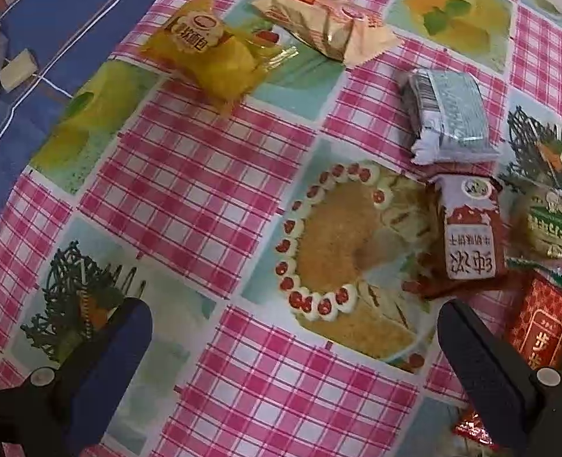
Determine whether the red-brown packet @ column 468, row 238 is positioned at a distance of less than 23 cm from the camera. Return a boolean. True
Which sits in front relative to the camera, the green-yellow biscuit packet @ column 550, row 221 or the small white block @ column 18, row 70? The green-yellow biscuit packet
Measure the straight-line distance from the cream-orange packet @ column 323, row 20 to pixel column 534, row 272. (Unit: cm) 22.4 cm
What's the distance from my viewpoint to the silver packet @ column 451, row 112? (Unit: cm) 20.1 cm
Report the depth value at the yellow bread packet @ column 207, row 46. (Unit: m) 0.199 m
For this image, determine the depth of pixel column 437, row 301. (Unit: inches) 7.8 in
